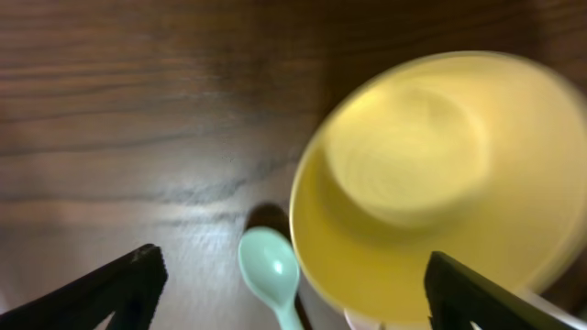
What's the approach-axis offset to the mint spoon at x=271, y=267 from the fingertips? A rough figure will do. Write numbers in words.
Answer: Six centimetres
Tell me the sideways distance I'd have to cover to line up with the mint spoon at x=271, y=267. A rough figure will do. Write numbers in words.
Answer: One centimetre left
